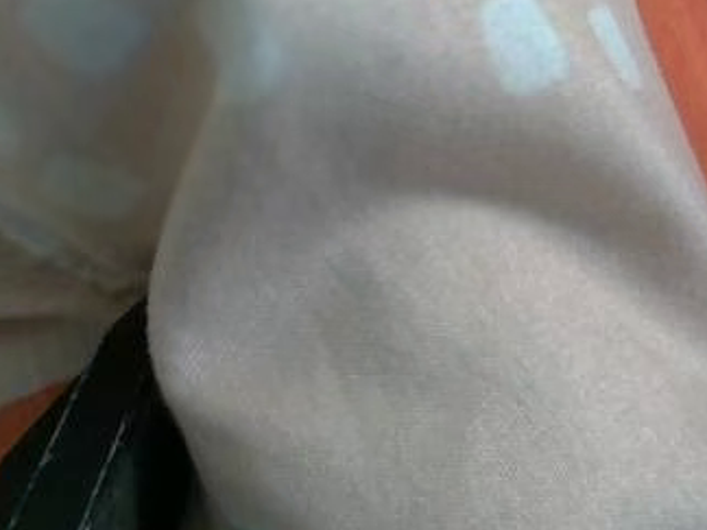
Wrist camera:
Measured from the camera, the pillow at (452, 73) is 6.8 cm away.
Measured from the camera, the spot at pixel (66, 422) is 7.6 cm away.
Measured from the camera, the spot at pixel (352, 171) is 7.0 cm away.
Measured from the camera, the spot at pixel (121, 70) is 7.0 cm away.
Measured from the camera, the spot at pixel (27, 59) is 7.0 cm away.
